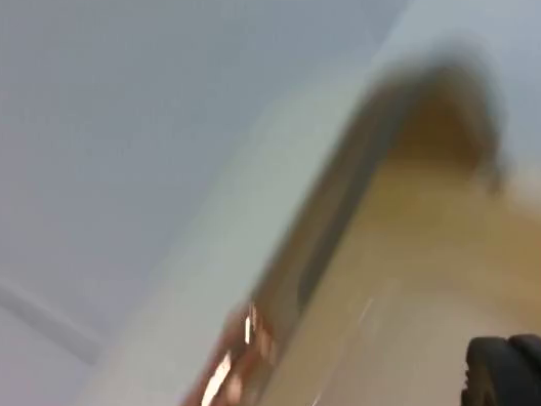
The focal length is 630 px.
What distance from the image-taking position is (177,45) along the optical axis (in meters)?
0.491

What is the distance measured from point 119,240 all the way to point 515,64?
349 millimetres

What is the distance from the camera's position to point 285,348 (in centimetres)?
45.2

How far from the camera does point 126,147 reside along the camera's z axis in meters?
0.489

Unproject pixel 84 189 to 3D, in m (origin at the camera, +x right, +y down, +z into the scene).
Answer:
(-0.140, -0.010, 0.474)

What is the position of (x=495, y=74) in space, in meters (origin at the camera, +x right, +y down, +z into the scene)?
(0.181, -0.104, 0.516)

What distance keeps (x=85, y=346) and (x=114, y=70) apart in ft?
0.745

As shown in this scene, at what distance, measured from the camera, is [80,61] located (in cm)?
43.7

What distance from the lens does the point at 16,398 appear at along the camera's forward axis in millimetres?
488

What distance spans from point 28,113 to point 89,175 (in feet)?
0.227

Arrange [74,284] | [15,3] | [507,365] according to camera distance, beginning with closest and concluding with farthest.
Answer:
[507,365] < [15,3] < [74,284]

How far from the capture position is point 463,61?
1.774 feet

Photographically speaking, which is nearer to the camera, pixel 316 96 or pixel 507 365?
pixel 507 365

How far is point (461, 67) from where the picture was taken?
0.538 meters

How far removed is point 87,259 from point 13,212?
0.256 ft

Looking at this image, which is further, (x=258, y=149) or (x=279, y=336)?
(x=258, y=149)

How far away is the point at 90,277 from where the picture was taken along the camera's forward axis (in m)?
0.505

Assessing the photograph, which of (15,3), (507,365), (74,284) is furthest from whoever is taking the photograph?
(74,284)

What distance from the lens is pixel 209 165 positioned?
0.557 metres

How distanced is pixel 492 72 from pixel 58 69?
13.24 inches

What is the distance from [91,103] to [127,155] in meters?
0.054

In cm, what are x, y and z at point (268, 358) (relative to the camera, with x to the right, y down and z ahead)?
(-0.1, 11.0, 44.3)
